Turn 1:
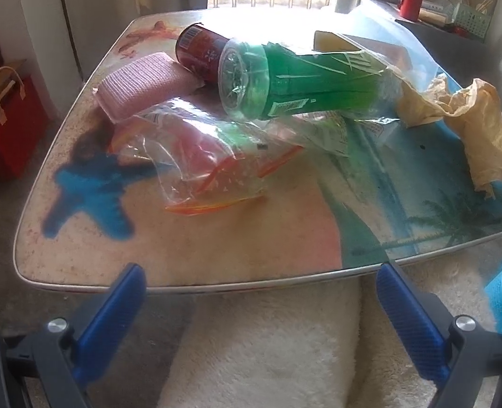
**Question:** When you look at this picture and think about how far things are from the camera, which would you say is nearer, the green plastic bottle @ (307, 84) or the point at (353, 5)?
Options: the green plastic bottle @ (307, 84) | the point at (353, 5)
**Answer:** the green plastic bottle @ (307, 84)

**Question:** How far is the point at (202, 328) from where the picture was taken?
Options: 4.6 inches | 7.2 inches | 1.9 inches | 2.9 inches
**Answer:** 7.2 inches

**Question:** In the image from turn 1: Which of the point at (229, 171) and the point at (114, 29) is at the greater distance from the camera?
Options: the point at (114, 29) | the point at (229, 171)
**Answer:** the point at (114, 29)

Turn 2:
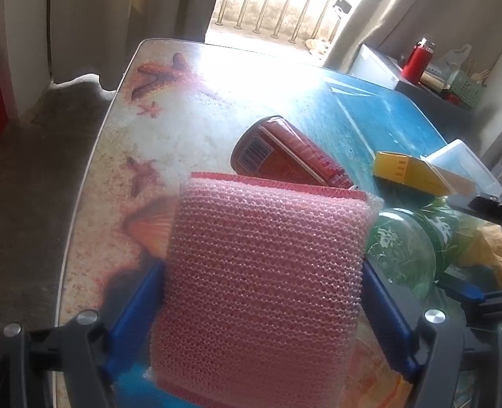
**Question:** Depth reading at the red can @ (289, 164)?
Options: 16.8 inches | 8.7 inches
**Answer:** 8.7 inches

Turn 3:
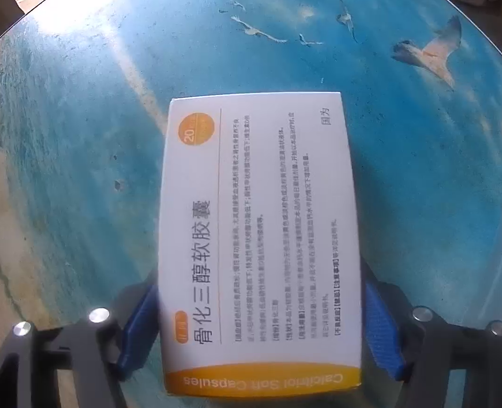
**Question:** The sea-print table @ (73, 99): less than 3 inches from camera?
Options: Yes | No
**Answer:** No

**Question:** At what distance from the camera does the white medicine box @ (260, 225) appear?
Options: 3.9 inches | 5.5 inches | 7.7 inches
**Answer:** 3.9 inches

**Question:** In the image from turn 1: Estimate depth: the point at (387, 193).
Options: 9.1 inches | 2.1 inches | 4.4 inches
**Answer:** 9.1 inches

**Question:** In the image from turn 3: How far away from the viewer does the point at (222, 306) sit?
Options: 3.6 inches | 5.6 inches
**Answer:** 3.6 inches

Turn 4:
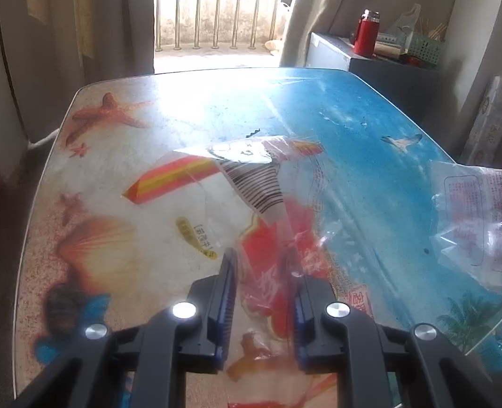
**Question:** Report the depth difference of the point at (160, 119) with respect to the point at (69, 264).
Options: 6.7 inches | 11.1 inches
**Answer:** 6.7 inches

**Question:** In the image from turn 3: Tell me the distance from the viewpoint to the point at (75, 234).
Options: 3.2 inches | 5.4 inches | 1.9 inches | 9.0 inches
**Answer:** 5.4 inches

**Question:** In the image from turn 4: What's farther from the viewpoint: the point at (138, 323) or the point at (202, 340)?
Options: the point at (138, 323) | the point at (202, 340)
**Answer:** the point at (138, 323)

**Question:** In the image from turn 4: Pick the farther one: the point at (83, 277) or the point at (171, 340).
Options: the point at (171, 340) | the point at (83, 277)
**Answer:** the point at (83, 277)

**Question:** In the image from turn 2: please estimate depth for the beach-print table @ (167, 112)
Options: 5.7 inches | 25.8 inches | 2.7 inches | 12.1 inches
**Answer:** 12.1 inches

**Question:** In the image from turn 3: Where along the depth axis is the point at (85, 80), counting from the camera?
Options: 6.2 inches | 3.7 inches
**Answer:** 6.2 inches

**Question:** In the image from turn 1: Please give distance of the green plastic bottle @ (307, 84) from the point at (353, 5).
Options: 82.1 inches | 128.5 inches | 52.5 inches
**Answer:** 52.5 inches

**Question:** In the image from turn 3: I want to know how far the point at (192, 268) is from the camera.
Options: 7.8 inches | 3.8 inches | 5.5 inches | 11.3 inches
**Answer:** 3.8 inches

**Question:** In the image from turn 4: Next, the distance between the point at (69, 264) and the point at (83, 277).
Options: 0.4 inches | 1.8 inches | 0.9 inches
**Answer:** 0.9 inches

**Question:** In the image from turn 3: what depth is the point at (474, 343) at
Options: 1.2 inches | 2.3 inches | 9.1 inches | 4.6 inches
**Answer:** 2.3 inches

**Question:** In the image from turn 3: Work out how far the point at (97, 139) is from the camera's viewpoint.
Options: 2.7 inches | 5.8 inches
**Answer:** 5.8 inches

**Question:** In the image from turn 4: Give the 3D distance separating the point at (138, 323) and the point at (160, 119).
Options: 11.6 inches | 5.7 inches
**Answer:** 11.6 inches

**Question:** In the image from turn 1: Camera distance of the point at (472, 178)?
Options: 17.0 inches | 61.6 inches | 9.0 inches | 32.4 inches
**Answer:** 9.0 inches

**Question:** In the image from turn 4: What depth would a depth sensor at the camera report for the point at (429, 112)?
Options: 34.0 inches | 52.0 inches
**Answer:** 52.0 inches

